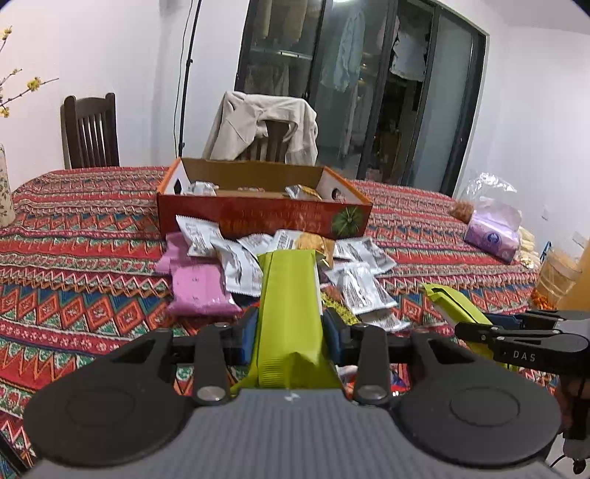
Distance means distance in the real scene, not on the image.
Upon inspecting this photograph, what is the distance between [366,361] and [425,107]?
266.0 cm

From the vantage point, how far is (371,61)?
2066mm

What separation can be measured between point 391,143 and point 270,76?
2.28 m

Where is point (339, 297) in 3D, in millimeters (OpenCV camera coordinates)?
(47, 51, 264)

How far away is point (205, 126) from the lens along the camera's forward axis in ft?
5.68

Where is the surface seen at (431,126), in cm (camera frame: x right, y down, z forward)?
(131.2, -112.2, 217.4)

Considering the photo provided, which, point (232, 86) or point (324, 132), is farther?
point (324, 132)

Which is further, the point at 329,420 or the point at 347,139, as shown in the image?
the point at 347,139

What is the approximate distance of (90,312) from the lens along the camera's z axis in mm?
217

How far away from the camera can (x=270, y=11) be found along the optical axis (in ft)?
5.53

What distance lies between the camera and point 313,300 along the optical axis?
0.14 meters

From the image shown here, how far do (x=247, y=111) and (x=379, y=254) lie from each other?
3.645 feet

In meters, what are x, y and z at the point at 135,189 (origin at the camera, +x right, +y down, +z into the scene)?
(-0.332, -0.120, 0.510)

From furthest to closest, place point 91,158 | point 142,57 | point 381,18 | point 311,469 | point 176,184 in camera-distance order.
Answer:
point 381,18, point 142,57, point 91,158, point 176,184, point 311,469

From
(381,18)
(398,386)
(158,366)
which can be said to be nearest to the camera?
(158,366)

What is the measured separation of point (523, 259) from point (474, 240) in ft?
0.53

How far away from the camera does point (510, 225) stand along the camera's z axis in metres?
0.49

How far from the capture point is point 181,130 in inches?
61.34

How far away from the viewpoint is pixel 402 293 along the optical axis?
33.8 cm

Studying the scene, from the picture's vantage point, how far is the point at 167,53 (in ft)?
4.58

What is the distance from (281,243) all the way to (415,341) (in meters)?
0.26

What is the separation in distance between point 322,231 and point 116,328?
31.2 cm

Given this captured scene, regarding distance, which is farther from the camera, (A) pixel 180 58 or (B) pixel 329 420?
(A) pixel 180 58
